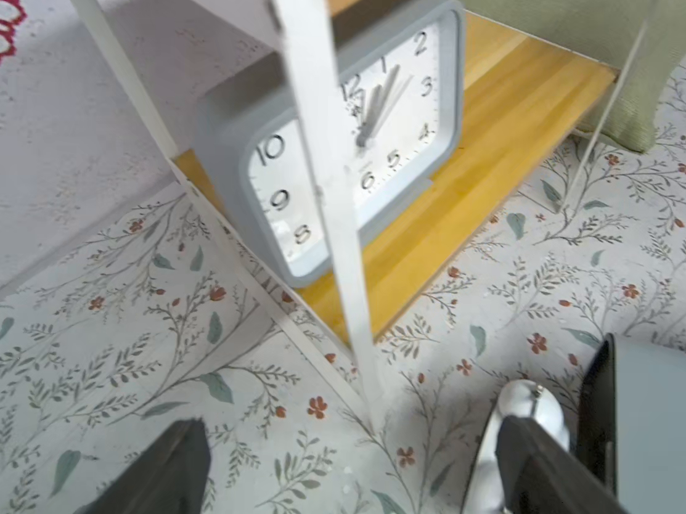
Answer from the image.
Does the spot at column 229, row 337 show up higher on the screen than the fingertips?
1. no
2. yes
2
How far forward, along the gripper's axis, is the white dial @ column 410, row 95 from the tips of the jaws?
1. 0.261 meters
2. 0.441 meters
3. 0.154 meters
3
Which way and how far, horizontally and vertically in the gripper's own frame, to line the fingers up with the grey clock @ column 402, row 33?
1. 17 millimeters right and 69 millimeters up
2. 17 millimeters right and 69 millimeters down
1
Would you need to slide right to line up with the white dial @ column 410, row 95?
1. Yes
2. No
1
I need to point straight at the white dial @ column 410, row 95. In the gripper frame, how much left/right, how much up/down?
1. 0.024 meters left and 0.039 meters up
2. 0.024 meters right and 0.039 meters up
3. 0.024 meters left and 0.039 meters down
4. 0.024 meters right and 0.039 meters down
2
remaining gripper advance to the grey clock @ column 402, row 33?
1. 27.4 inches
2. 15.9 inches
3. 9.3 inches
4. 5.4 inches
4
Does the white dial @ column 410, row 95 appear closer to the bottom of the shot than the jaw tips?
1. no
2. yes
1
